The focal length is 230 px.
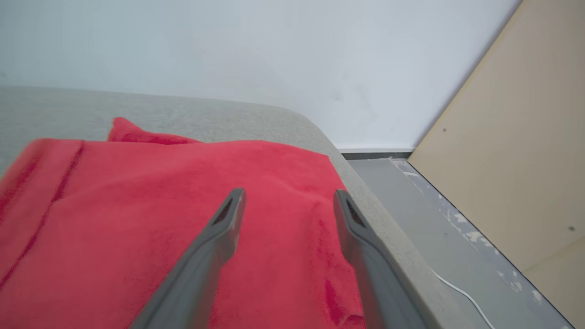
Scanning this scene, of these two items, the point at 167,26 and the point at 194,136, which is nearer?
the point at 194,136

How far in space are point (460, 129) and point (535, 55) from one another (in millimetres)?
323

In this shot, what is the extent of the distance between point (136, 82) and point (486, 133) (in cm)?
111.0

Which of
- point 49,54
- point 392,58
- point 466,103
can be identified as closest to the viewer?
point 49,54

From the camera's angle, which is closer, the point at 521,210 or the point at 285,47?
the point at 285,47

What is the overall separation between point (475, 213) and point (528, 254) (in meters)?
0.199

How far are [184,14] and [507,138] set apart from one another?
3.386 feet

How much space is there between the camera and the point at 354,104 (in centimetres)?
75.3

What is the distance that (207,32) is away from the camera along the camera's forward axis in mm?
461

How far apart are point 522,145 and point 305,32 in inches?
31.37

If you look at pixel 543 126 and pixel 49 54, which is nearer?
pixel 49 54

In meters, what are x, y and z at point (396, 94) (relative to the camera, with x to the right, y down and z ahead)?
(0.370, -0.247, 0.785)

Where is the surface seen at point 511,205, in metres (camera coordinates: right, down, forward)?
(0.770, 0.142, 0.759)

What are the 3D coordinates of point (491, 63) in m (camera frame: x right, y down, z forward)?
(0.730, -0.369, 0.788)

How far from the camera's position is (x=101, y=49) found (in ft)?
1.360

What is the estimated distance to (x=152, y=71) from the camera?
1.560 ft

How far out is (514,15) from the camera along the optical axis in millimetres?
719

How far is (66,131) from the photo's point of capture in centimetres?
20.5

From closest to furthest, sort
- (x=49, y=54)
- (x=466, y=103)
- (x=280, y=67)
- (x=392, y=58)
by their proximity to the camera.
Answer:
(x=49, y=54), (x=280, y=67), (x=392, y=58), (x=466, y=103)

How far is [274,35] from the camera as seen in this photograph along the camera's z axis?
1.682 ft

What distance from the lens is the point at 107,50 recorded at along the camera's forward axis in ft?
1.379

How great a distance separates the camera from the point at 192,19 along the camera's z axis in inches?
17.18

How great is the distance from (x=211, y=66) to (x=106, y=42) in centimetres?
19.4
